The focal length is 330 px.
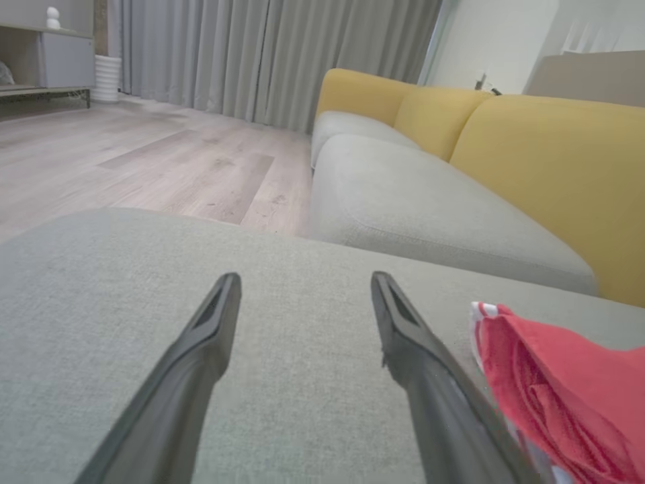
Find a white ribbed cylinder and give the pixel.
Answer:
(107,78)

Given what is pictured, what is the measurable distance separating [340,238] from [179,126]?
7.964 ft

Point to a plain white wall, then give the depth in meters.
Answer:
[492, 40], 2.075 meters

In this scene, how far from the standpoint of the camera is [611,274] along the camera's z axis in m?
0.70

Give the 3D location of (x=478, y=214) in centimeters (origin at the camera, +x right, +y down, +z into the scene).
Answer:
(33.9, -6.0, 73.3)

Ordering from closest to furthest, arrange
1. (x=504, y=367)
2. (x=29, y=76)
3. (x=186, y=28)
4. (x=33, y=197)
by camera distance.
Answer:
(x=504, y=367) → (x=33, y=197) → (x=29, y=76) → (x=186, y=28)

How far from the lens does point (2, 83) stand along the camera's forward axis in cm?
177.4

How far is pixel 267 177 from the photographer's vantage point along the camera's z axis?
72.61 inches

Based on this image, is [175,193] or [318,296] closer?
[318,296]

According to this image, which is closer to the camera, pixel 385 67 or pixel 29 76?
pixel 29 76

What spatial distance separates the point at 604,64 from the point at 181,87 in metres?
3.40

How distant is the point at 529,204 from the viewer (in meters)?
1.00

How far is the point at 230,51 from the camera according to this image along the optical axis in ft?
10.59

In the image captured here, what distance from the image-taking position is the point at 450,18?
284.7 centimetres

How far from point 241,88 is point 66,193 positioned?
2640 mm

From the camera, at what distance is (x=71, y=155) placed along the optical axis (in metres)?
1.47

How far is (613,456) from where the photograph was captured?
0.491 feet

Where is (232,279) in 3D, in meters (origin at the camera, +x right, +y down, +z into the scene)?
(-0.027, 0.011, 0.096)

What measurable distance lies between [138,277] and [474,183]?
106.4 centimetres
